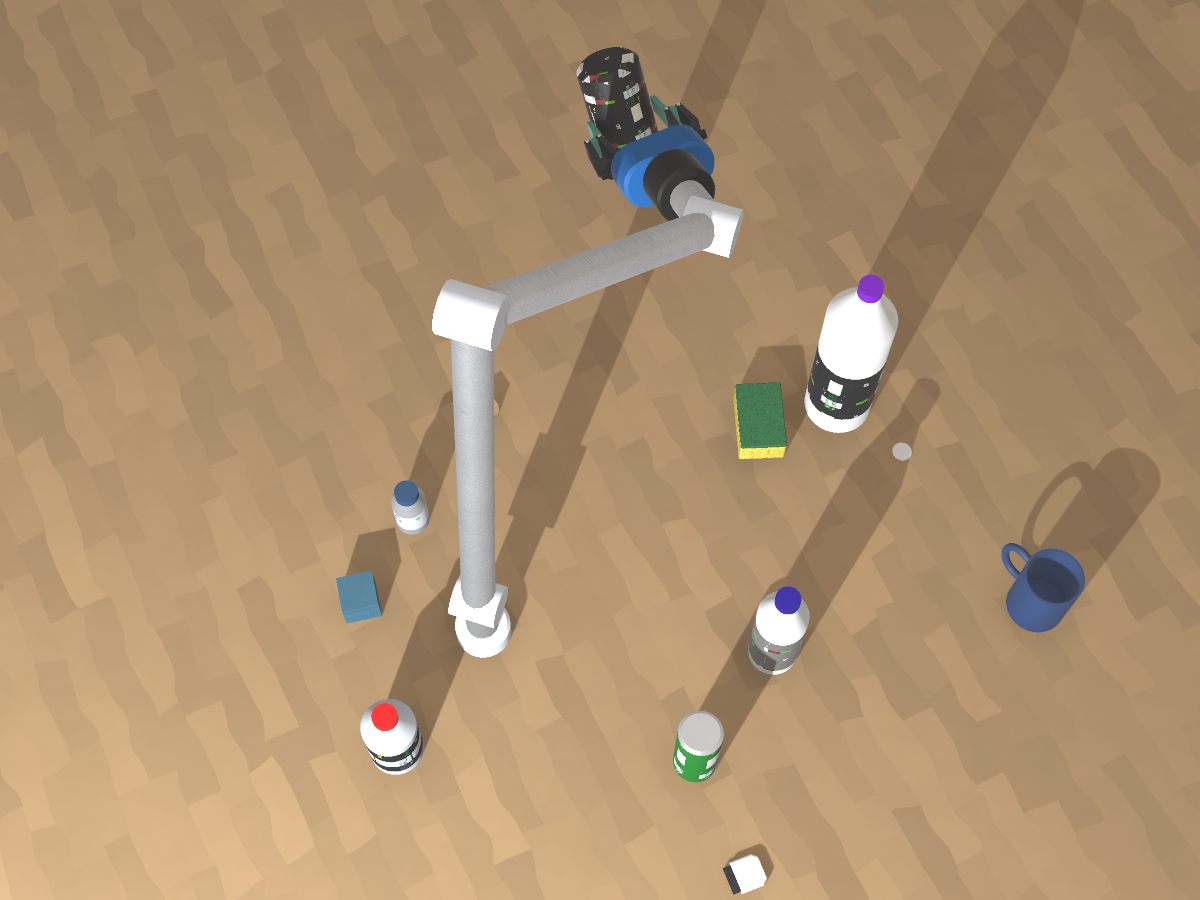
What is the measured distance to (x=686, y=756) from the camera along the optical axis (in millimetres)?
1995

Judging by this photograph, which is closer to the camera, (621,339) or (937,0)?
(621,339)

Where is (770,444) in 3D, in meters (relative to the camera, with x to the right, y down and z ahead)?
(0.221, -0.007, 2.237)

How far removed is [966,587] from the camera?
219.8cm

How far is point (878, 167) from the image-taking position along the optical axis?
2464 millimetres

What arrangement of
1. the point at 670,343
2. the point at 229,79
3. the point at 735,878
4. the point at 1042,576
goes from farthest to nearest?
the point at 229,79
the point at 670,343
the point at 1042,576
the point at 735,878

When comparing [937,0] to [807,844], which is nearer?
[807,844]

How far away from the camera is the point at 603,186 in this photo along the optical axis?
2448mm

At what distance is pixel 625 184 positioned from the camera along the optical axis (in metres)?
1.904

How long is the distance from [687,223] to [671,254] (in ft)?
0.145

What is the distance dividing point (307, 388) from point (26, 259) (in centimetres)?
45.0

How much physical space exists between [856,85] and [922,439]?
0.574m

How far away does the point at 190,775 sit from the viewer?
2.092 m

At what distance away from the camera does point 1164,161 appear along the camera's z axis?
97.27 inches

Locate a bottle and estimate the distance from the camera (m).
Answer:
(392, 736), 1.992 m

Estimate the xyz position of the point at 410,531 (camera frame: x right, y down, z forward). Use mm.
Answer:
(-243, 105, 2215)

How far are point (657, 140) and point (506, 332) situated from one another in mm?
506

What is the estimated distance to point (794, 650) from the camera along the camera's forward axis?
2079 millimetres
